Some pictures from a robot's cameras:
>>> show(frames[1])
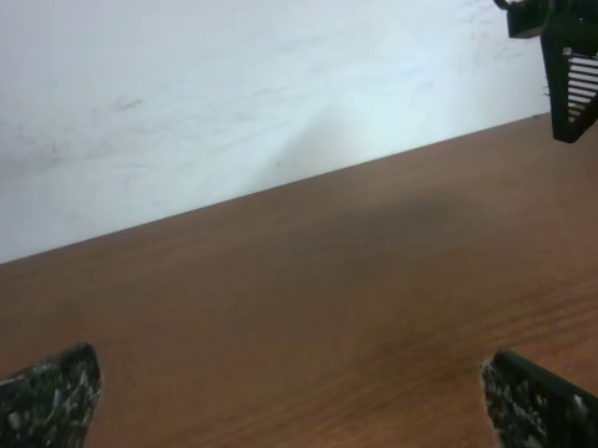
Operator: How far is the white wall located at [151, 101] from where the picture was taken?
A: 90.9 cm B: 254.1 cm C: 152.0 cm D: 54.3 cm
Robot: D
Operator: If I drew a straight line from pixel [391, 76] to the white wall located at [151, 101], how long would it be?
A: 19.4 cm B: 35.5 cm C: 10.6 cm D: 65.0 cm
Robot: B
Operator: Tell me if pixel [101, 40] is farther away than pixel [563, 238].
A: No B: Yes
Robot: B
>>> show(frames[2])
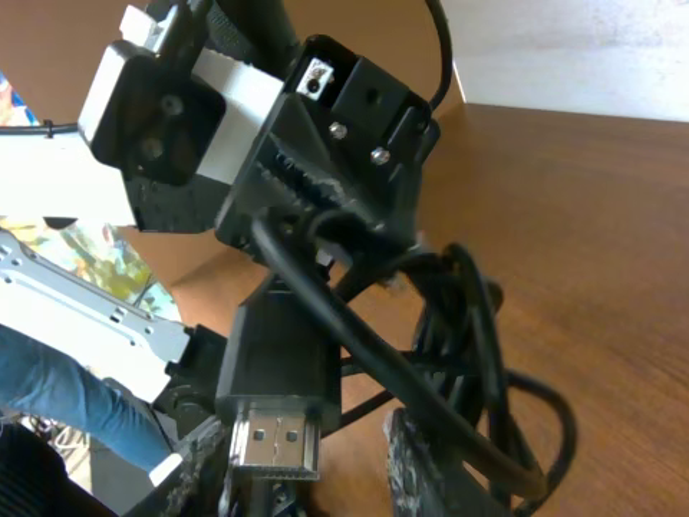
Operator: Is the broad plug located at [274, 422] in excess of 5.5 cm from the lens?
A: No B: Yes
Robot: B
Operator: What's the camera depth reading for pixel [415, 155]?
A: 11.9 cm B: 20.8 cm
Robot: B
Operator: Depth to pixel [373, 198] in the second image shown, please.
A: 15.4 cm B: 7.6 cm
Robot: A
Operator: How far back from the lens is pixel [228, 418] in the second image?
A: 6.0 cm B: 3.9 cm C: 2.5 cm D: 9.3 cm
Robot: D
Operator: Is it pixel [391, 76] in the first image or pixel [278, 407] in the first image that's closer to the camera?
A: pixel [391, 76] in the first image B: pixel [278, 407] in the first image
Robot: B
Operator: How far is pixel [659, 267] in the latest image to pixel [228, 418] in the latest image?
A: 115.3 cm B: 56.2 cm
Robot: B
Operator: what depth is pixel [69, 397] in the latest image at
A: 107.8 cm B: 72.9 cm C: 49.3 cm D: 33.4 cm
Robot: A
